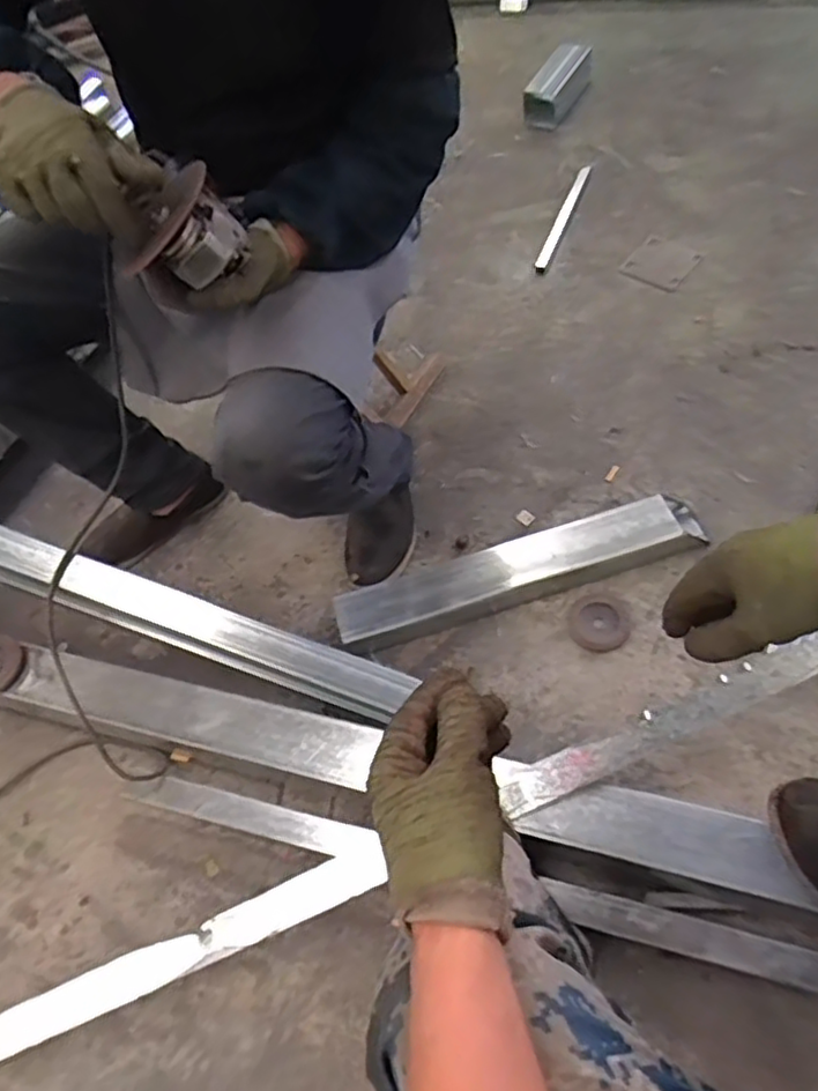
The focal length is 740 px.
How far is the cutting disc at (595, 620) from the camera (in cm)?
107.0
